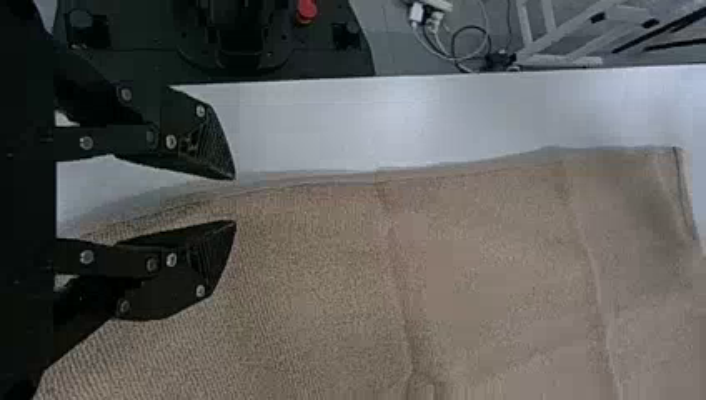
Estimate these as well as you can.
**Work out how far point column 154, row 34 is from point column 493, row 67. In m, please. Roughly is fine. Digits only.**
1.18

**Work out how far point column 641, row 339 is from point column 402, row 160. In m, please. Roughly is fine. Digits only.**
0.30

**Work out how far point column 193, row 375 is from point column 238, row 37. In m, please. Roughly is fine. Digits only.**
0.57

**Is the gap between the camera and point column 193, row 375 smaller than 0.4 m?**
Yes

**i need the depth for point column 493, row 67
In m, please. Roughly is fine. Digits only.**
1.39

**Which one is less deep in the scene, point column 238, row 37 or point column 641, row 339?**
point column 641, row 339

